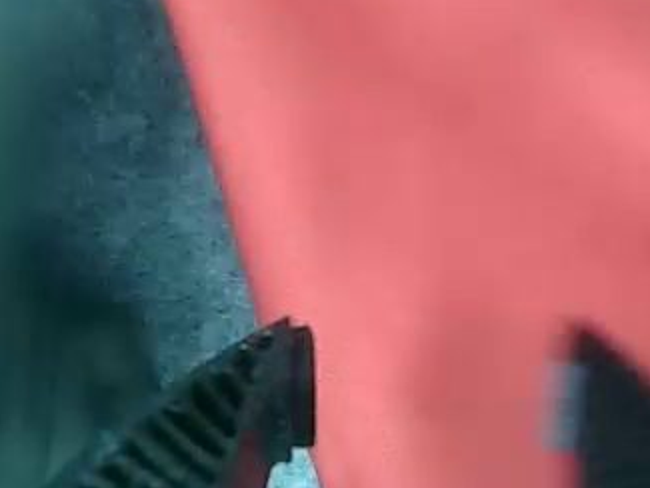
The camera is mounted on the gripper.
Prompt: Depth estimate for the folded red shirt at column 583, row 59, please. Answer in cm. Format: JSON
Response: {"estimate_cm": 16.5}

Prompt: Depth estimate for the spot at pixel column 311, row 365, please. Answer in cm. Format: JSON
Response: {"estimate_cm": 13.1}

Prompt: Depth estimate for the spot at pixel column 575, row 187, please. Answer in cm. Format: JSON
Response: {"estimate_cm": 16.9}

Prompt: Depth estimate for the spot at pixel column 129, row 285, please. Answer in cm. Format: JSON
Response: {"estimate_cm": 20.8}

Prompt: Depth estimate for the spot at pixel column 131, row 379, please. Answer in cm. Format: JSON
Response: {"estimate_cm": 21.4}

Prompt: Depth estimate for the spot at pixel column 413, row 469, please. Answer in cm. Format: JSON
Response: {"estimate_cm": 17.0}

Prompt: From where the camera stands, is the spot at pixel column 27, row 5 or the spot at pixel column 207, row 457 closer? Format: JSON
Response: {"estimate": "spot at pixel column 207, row 457"}

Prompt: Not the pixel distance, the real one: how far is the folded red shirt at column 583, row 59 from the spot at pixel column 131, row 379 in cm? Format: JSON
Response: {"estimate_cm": 12.4}

